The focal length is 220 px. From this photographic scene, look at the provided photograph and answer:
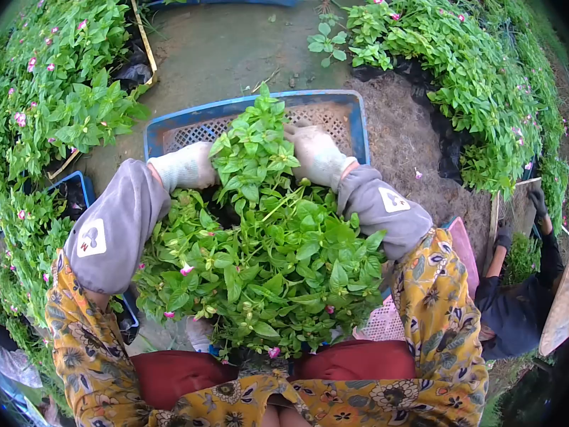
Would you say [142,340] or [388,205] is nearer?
[388,205]

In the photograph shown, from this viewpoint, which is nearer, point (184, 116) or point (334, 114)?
point (184, 116)

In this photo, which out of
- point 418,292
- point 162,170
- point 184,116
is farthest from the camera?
point 184,116

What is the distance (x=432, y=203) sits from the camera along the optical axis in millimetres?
495

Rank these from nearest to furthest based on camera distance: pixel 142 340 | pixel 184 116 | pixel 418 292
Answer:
pixel 418 292, pixel 184 116, pixel 142 340

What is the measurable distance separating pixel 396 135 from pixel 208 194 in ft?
1.43

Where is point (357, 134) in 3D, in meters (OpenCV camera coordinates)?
(0.138, -0.148, 0.375)

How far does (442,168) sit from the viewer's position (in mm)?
456

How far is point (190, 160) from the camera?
26.2 cm

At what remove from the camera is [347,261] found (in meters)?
0.25

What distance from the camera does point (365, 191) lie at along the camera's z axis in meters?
0.28

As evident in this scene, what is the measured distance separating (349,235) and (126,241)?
25.4 centimetres

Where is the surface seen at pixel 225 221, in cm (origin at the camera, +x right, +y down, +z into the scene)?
(-10.2, 1.5, 37.1)

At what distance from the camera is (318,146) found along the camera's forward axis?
30.7 centimetres

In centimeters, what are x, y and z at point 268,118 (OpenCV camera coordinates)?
(-2.1, -12.6, 27.2)

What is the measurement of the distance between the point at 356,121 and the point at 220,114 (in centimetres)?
25.3

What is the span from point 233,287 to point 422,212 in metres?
0.27

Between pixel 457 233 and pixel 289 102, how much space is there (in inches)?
23.15

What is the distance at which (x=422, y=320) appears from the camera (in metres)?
0.20

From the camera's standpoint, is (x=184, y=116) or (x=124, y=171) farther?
(x=184, y=116)

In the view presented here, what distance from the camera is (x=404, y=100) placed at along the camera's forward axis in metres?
0.43

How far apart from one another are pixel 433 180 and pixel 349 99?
33.3 centimetres

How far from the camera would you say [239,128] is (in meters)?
0.26
